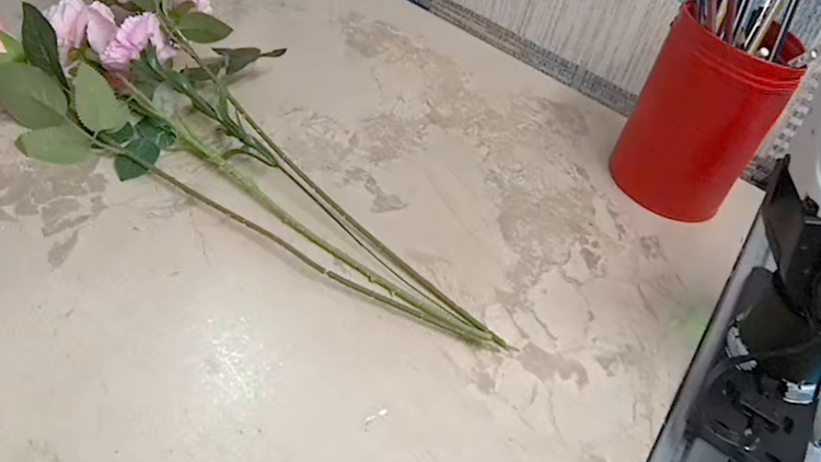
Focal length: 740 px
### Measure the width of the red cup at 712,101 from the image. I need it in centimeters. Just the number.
10.4

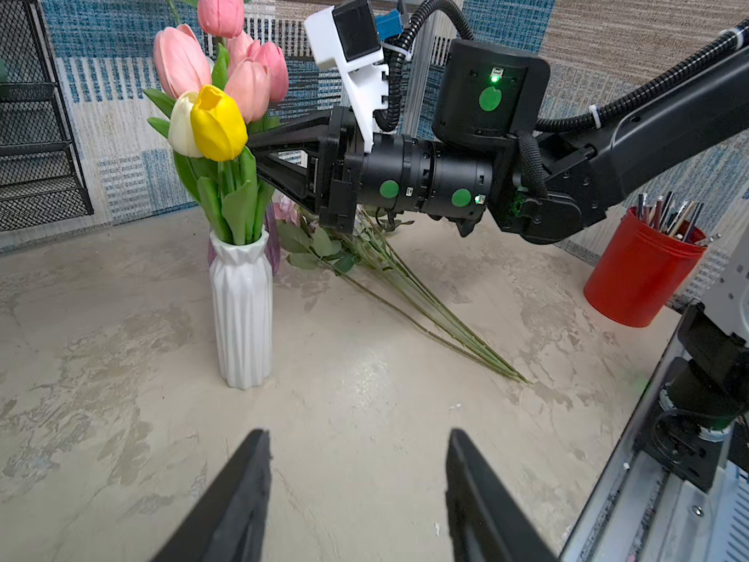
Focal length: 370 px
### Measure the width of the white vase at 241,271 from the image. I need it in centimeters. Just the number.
5.4

